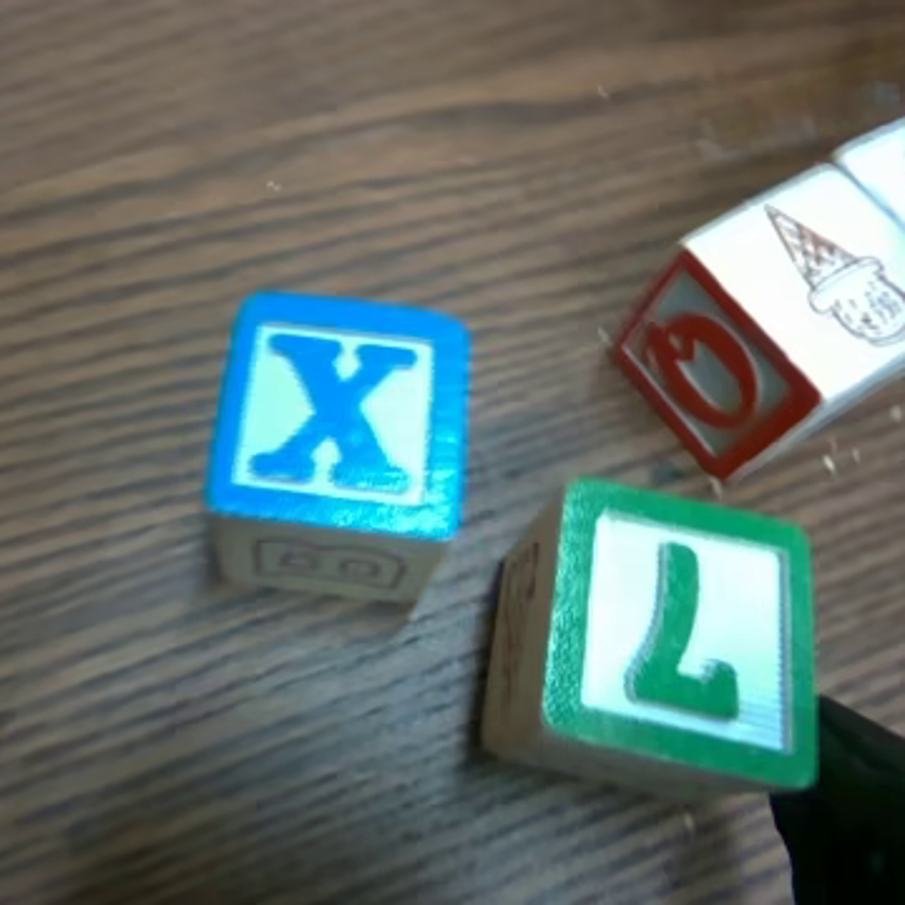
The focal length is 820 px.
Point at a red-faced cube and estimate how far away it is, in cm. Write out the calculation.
Position in the image: (798, 305)
Opposite edges: (711, 225), (853, 401)
Apparent size = √((853 − 711)² + (401 − 225)²) = 226 px
Physical size ≈ 3.0 cm
Distance from the camera = focal length × physical size / apparent size = 820 × 3.0 / 226 = 10.9 cm
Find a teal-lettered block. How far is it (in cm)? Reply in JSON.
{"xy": [652, 682], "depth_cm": 8.7}
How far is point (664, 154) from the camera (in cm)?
15.9
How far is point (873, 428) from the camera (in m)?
0.136
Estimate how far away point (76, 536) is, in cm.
12.1
